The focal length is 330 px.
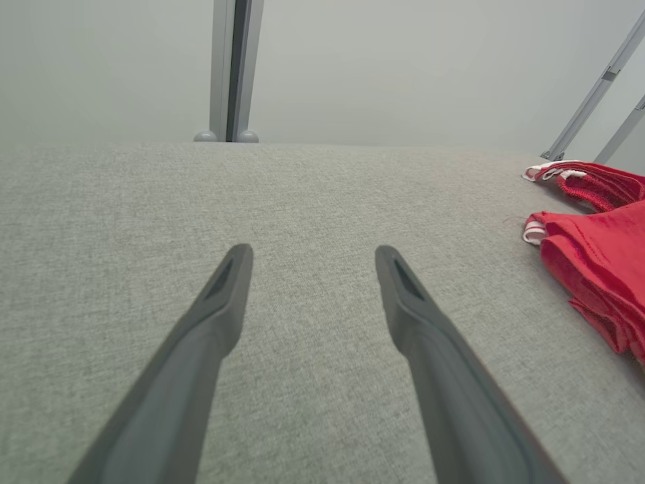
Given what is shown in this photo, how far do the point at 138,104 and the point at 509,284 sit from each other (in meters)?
0.534

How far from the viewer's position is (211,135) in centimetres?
55.4

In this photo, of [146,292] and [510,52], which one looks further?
[510,52]

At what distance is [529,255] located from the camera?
0.807 ft

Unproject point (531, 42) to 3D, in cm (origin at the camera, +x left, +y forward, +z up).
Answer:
(-47.8, 71.7, 45.7)

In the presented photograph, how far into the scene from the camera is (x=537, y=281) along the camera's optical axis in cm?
22.3

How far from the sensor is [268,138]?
2.054ft

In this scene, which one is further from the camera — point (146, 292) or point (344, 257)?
point (344, 257)

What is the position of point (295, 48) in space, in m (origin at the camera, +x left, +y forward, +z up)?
(0.043, 0.531, 0.319)

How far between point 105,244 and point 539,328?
0.247m

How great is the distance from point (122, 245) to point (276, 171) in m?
0.132

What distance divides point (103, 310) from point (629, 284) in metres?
0.281

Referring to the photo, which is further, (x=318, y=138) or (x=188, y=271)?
(x=318, y=138)

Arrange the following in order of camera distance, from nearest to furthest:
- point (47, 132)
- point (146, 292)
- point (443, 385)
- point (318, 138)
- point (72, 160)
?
1. point (443, 385)
2. point (146, 292)
3. point (72, 160)
4. point (47, 132)
5. point (318, 138)

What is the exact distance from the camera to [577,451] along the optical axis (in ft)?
0.463

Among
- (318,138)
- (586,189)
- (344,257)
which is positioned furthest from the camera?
(318,138)

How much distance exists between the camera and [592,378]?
17.3cm

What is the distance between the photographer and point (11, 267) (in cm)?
15.1

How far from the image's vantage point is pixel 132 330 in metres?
0.139

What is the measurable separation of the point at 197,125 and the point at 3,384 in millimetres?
503

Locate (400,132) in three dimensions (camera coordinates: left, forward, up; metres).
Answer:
(-0.179, 0.740, 0.251)

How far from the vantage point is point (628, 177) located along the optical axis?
0.304m

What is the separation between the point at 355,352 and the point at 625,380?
15.7cm
